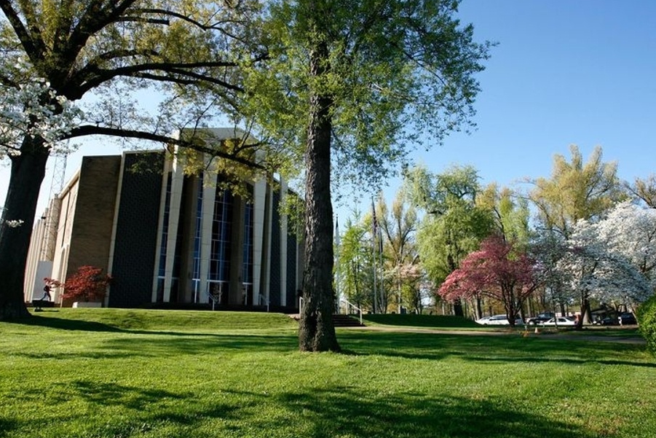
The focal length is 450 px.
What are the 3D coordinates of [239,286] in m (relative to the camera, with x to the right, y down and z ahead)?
(-6.93, 5.36, 35.92)

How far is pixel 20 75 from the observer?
7504 mm

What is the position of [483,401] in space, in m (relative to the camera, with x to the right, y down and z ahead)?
(1.93, 2.27, 5.54)

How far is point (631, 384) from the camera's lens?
705 centimetres

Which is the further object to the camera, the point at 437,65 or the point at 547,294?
the point at 547,294

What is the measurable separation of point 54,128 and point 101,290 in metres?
27.5

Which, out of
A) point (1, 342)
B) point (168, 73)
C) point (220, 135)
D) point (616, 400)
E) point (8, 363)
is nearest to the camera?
point (616, 400)

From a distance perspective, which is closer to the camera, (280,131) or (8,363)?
(8,363)

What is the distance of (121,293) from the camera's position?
31.9 m

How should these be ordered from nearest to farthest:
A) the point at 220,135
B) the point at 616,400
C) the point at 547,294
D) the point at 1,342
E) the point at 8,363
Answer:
the point at 616,400 → the point at 8,363 → the point at 1,342 → the point at 547,294 → the point at 220,135

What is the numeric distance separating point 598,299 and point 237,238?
25.7 meters

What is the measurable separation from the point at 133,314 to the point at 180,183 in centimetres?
1488

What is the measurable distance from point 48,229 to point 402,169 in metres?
45.4

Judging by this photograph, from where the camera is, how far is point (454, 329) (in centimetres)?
2653

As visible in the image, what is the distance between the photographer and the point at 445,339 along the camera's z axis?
1521 centimetres

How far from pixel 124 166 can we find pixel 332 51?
28240 mm

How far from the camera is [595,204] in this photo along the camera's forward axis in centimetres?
3698

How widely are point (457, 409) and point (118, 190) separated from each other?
109 feet

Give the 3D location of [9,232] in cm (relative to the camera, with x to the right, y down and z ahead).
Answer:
(-1022, 45, 1483)

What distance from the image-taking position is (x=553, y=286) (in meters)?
26.0

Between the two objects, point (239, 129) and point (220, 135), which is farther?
point (220, 135)

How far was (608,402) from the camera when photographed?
575 cm

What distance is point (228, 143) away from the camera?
1710cm
